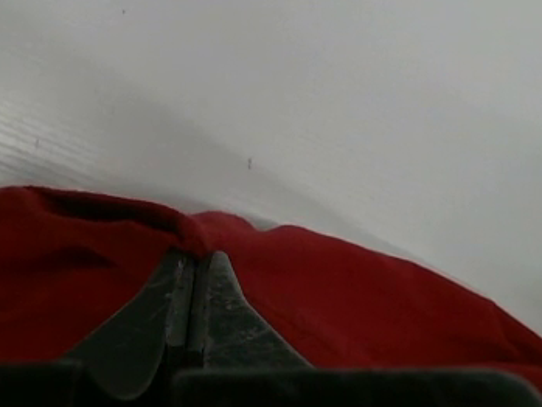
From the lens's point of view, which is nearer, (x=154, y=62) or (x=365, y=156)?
(x=154, y=62)

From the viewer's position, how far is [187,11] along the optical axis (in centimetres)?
33.0

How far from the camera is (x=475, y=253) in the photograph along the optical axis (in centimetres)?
40.4

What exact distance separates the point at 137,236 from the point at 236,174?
73 mm

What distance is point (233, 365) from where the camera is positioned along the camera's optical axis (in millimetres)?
77

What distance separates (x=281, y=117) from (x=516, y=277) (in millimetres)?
197

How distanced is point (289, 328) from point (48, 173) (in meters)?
0.155

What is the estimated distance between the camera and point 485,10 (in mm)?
405

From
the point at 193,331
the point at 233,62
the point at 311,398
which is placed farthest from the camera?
the point at 233,62

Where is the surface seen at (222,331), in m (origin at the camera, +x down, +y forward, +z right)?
(0.019, 0.090, -0.007)

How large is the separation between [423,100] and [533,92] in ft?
0.290

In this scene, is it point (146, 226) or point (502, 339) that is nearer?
point (146, 226)

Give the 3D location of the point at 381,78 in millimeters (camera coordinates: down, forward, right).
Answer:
(-77, 376, 67)

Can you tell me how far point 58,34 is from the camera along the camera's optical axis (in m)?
0.305

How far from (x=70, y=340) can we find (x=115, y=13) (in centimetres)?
17.1

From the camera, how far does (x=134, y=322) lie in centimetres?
9.4

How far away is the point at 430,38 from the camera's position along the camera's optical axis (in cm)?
38.9

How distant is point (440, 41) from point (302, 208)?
14.3 centimetres

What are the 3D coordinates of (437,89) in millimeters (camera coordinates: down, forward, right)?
(-72, 392, 105)

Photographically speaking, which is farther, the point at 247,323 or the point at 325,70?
the point at 325,70

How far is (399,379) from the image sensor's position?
1.35 inches

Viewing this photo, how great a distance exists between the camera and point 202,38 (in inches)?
13.14

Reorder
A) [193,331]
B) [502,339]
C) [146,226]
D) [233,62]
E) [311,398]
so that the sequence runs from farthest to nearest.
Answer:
[502,339] → [233,62] → [146,226] → [193,331] → [311,398]
